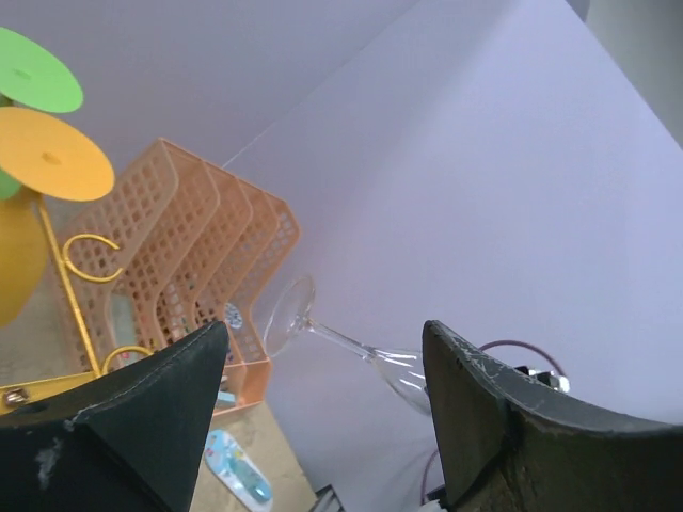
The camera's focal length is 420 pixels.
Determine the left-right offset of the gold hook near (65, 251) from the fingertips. left: 15.2 cm
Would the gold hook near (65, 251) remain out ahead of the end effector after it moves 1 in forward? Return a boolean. true
